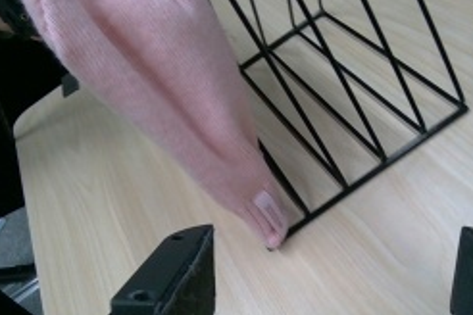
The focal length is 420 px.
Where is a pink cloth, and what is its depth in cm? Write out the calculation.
Position in the image: (164, 79)
Endpoints: (141, 128), (224, 34)
Apparent span = sqrt((224 - 141)^2 + (128 - 34)^2) = 125 px
True span ≈ 6.1 cm
Distance from the camera = focal length * true span / apparent span = 420 * 6.1 / 125 = 20.5 cm
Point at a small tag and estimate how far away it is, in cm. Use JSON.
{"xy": [264, 202], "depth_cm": 24.3}
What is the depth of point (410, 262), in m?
0.237
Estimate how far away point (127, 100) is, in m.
0.182
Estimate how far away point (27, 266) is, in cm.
131.3
